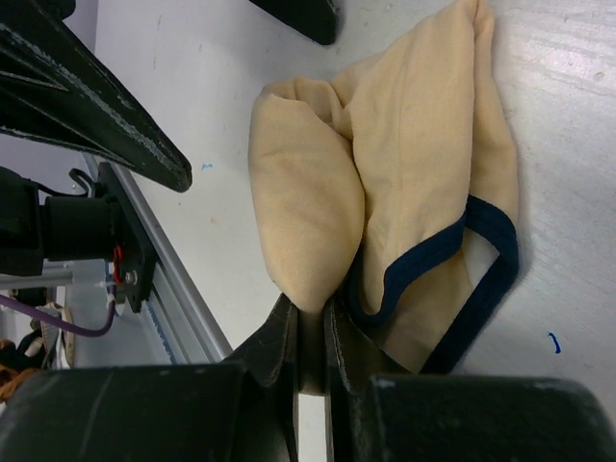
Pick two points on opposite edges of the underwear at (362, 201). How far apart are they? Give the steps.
Real span ≈ 8.0 cm
Endpoints: (256, 220), (517, 175)
Apparent span = √((517 − 256)² + (220 − 175)²) = 265 px
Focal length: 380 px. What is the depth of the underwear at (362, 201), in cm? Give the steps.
Distance = focal length × real span / apparent span = 380 × 8.0 / 265 = 11.5 cm
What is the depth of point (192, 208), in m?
0.27
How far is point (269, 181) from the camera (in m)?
0.12
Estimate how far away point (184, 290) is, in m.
0.28
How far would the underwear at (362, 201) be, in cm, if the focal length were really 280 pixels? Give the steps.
Distance = focal length × real span / apparent span = 280 × 8.0 / 265 = 8.5 cm
